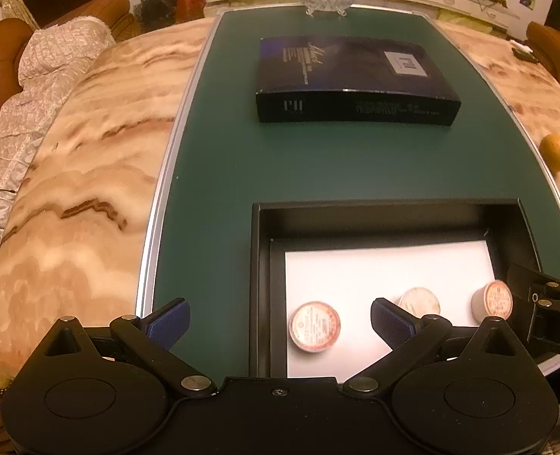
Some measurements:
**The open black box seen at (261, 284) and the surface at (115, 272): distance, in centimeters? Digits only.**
18.2

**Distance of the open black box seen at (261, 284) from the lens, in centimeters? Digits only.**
20.5

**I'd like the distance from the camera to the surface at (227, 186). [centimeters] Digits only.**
30.1

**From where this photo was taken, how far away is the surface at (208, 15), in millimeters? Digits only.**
1419

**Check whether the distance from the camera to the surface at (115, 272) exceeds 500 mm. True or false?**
False.

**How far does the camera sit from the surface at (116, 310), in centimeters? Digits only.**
25.3

